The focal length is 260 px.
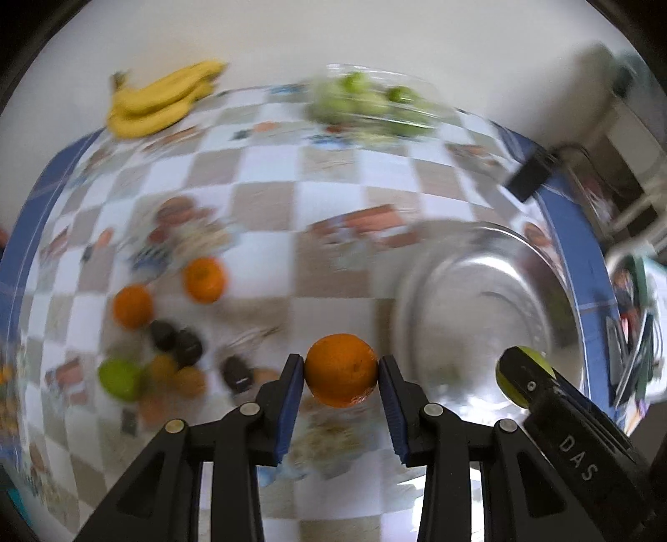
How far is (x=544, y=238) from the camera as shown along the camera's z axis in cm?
26.9

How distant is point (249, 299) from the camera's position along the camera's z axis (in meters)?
0.20

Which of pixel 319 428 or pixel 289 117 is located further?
pixel 289 117

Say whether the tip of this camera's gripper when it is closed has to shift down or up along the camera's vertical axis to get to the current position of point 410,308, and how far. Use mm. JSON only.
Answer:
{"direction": "up", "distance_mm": 24}

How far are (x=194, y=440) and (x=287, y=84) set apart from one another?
48.8 cm

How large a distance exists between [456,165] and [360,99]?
0.15 meters

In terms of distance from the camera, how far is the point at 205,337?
0.609 ft

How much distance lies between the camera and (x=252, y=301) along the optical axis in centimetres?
20.0

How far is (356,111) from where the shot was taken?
26.4cm

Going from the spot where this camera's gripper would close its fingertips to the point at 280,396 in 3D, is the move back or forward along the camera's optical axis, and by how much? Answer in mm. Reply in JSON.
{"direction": "back", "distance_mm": 44}

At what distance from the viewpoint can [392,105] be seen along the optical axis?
0.24 meters

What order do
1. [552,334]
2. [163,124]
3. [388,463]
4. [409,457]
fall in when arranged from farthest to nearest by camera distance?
[163,124] > [552,334] > [388,463] > [409,457]

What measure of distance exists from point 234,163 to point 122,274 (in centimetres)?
17.2

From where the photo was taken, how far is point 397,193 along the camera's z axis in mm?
254

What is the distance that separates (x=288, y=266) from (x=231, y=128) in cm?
22.9

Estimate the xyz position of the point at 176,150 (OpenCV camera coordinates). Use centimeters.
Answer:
(-21.4, -18.9, 25.0)

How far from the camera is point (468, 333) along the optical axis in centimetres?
21.0

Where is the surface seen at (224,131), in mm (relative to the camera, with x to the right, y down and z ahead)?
(-151, -216, 267)

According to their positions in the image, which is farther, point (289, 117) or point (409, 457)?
point (289, 117)

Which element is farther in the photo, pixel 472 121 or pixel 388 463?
pixel 472 121

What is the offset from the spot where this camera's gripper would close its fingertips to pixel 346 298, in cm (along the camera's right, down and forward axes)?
(0.7, -3.1, 7.9)

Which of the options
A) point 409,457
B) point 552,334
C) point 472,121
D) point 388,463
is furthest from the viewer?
point 472,121

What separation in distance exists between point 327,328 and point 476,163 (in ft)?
1.03

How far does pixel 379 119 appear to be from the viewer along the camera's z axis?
0.27 meters

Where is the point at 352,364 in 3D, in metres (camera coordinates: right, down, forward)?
(0.006, 0.032, 0.112)

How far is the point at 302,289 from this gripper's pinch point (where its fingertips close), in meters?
0.09

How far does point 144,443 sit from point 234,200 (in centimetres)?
24.4
